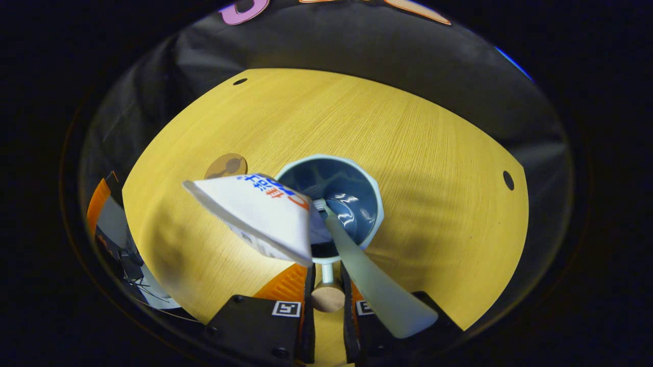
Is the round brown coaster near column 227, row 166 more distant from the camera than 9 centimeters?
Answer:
yes
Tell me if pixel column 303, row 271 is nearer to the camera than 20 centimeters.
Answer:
yes
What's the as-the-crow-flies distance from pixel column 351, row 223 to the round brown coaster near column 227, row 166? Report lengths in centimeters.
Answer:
20.5 centimeters
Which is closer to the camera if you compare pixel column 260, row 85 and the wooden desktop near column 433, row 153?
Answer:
the wooden desktop near column 433, row 153
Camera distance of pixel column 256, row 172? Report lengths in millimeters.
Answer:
216 millimeters
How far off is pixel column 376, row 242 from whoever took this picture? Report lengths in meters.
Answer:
0.170 meters
